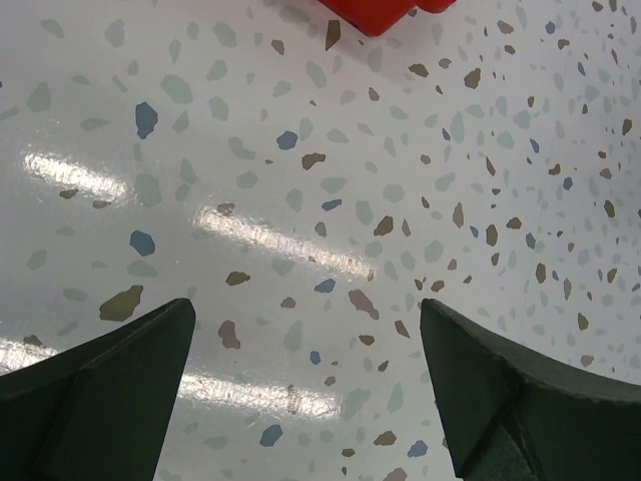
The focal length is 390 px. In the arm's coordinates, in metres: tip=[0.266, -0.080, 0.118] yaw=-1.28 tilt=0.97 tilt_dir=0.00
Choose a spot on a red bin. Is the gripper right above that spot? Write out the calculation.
Red bin: at (373, 17)
Going straight down, the gripper lands at: (244, 293)
Error right in the picture: about 0.082 m
Error up in the picture: about 0.193 m
Picture right, in the arm's axes = (cos(yaw), sin(yaw)) = (cos(-1.28), sin(-1.28)) = (0.287, -0.958)
Picture up, in the arm's axes = (-sin(yaw), cos(yaw)) = (0.958, 0.287)
Move = error right * picture right + error up * picture up = 0.082 * (0.287, -0.958) + 0.193 * (0.958, 0.287) = (0.208, -0.023) m
Target = tip + move = (0.266, -0.080) + (0.208, -0.023) = (0.474, -0.103) m
Length of the move = sqrt(0.208^2 + (-0.023)^2) = 0.209 m
Lined up (within 0.02 m)? 0.209 >= 0.02, so no
